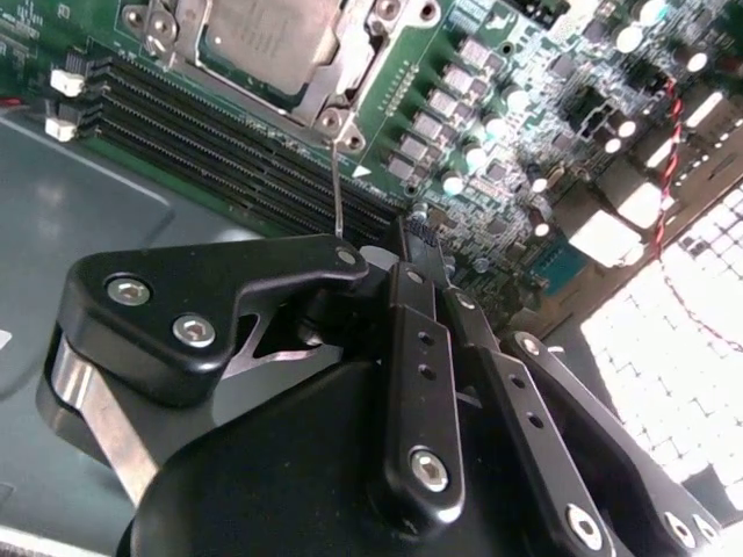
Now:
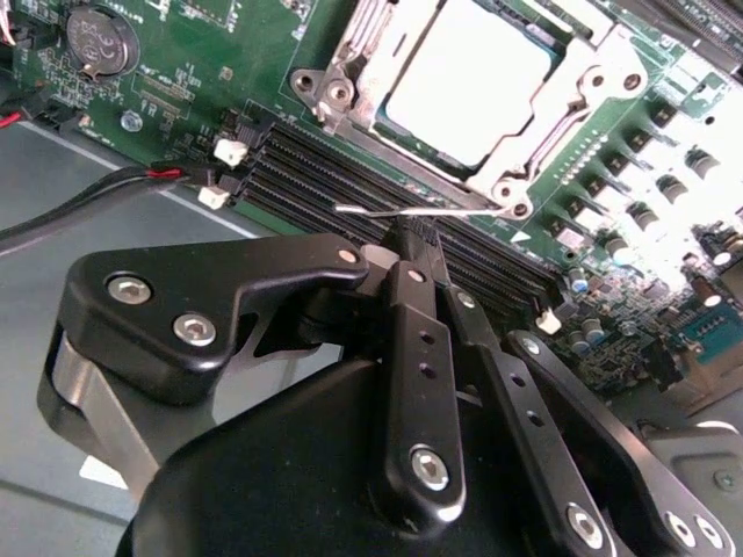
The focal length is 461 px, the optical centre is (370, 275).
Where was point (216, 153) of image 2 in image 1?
[52, 83]
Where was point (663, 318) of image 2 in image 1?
[511, 254]
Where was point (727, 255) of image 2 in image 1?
[543, 181]
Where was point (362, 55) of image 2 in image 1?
out of view
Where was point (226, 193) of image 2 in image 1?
[72, 125]
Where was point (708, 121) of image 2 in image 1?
[505, 50]
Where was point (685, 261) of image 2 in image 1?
[517, 193]
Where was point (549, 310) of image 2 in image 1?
hidden
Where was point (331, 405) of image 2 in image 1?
on the gripper
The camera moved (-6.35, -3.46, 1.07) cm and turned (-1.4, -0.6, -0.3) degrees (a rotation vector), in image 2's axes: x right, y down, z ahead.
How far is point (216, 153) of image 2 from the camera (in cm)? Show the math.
In image 1: (52, 83)
Lens distortion: small
Corrected for the turn = (52, 83) rotated by (1.4, 0.6, 0.3) degrees = (57, 69)
Parallax in x = 57 - 216 = -159 px
Pixels from centre = 57 - 370 = -313 px
Depth = (focal length * move right - pixels from centre * move ahead) / parallax = (461 * (-6.35) - (-313) * 1.07) / (-159) = (-2927.35 - (-334.91)) / (-159) = -2592.44 / (-159) = 16.3 cm
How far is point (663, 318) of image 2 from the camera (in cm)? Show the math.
In image 1: (511, 254)
Lens distortion: small
Corrected for the turn = (511, 254) rotated by (1.4, 0.6, 0.3) degrees = (517, 243)
Parallax in x = 517 - 663 = -146 px
Pixels from centre = 517 - 370 = 147 px
Depth = (focal length * move right - pixels from centre * move ahead) / parallax = (461 * (-6.35) - 147 * 1.07) / (-146) = (-2927.35 - 157.29) / (-146) = -3084.64 / (-146) = 21.1 cm
